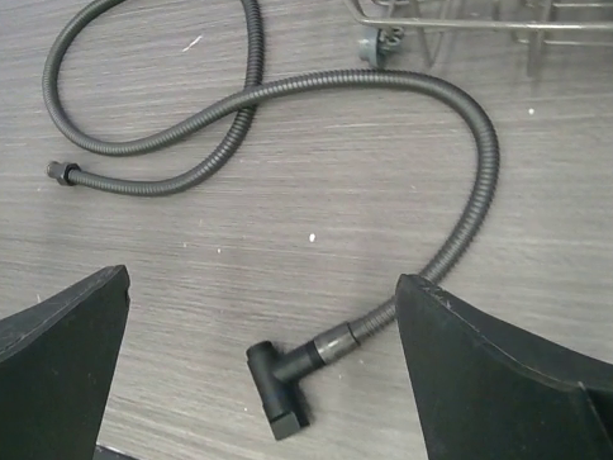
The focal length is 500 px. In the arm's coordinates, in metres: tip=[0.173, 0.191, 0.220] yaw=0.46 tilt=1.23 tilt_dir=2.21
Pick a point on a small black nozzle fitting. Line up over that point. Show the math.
Small black nozzle fitting: pixel (57, 171)
Spot straight below the gripper: (405, 345)
Error right in the picture ≈ -0.314 m
Error up in the picture ≈ 0.173 m
Picture right, in the arm's axes = (cos(yaw), sin(yaw)) = (cos(0.46), sin(0.46)) = (0.896, 0.444)
Picture up, in the arm's axes = (-sin(yaw), cos(yaw)) = (-0.444, 0.896)
Move = error right × picture right + error up × picture up = -0.314 × (0.896, 0.444) + 0.173 × (-0.444, 0.896) = (-0.358, 0.016) m
Target = tip + move = (0.173, 0.191) + (-0.358, 0.016) = (-0.185, 0.207) m
Length of the move = √((-0.358)² + 0.016²) = 0.358 m
Lined up before moving (within 0.02 m)? 0.358 ≥ 0.02, so no
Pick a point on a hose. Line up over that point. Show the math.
Hose: pixel (243, 103)
Spot straight below the gripper: (405, 345)
Error right in the picture ≈ -0.112 m
Error up in the picture ≈ 0.198 m
Picture right, in the arm's axes = (cos(yaw), sin(yaw)) = (cos(0.46), sin(0.46)) = (0.896, 0.444)
Picture up, in the arm's axes = (-sin(yaw), cos(yaw)) = (-0.444, 0.896)
Move = error right × picture right + error up × picture up = -0.112 × (0.896, 0.444) + 0.198 × (-0.444, 0.896) = (-0.188, 0.128) m
Target = tip + move = (0.173, 0.191) + (-0.188, 0.128) = (-0.015, 0.319) m
Length of the move = √((-0.188)² + 0.128²) = 0.227 m
Lined up before moving (within 0.02 m)? 0.227 ≥ 0.02, so no
